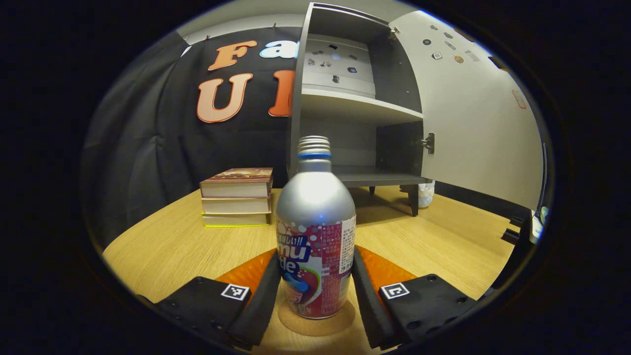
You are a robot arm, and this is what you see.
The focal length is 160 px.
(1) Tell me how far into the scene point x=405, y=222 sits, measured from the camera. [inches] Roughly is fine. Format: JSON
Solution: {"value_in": 14}
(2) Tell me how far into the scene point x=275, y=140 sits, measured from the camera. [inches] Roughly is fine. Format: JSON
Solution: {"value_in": 26}
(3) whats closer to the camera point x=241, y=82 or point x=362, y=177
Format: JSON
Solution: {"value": "point x=362, y=177"}
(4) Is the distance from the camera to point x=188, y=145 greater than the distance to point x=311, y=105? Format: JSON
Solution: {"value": true}
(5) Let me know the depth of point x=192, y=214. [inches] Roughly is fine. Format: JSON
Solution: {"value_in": 14}
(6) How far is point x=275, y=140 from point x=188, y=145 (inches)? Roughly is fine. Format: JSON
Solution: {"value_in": 19}
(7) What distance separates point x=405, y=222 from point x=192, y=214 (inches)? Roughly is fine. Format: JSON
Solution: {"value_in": 24}
